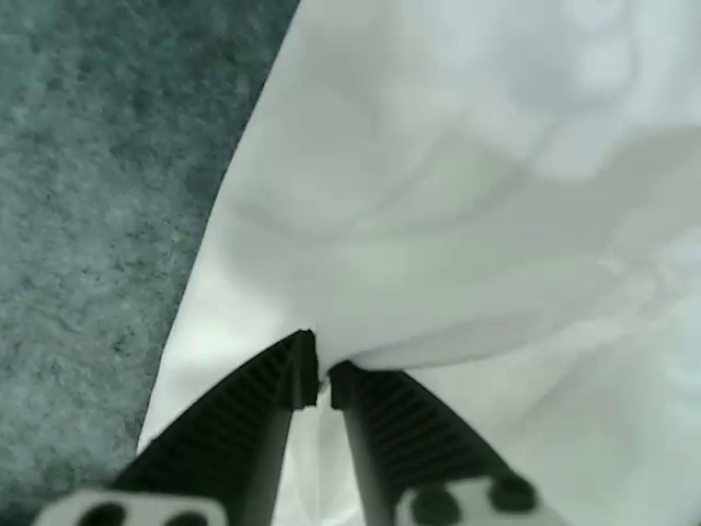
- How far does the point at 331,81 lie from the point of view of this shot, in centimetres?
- 13.6 centimetres
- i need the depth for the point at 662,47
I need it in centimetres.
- 12.9 centimetres
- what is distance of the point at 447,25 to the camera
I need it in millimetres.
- 129 millimetres
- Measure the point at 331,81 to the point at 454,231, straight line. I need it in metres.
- 0.055 metres
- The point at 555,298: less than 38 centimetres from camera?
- yes
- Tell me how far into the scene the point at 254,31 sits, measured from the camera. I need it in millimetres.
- 131 millimetres
